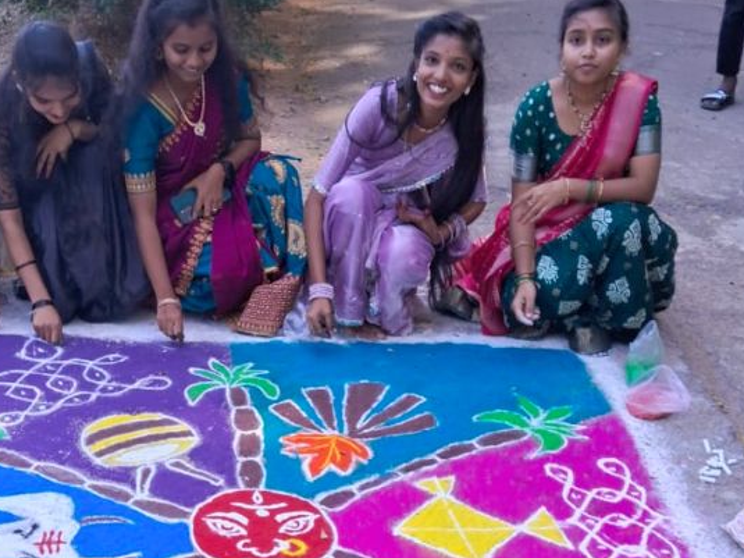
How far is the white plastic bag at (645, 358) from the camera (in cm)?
296.9
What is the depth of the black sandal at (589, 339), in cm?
312.0
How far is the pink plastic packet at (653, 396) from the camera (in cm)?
284.2
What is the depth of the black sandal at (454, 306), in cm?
331.2
